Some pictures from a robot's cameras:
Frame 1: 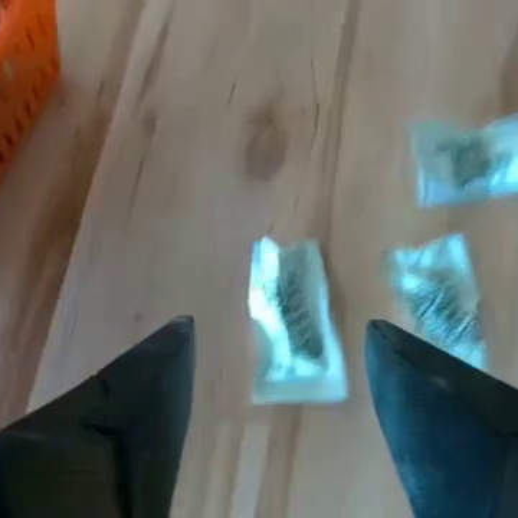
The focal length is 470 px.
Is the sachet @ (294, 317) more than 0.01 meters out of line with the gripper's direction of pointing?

yes

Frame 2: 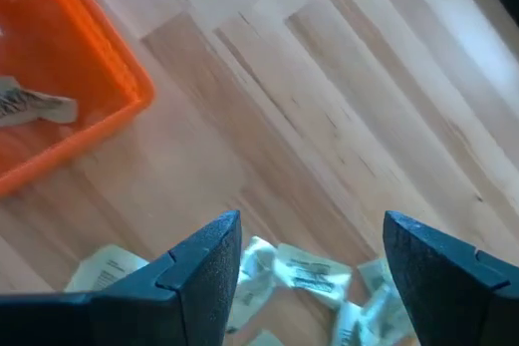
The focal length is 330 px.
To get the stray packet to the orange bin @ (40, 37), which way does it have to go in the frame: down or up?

up

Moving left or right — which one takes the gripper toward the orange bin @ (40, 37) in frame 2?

left

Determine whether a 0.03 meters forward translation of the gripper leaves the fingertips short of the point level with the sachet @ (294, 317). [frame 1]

yes

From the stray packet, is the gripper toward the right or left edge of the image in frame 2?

right

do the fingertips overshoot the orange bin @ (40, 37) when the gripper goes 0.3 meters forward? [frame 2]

yes

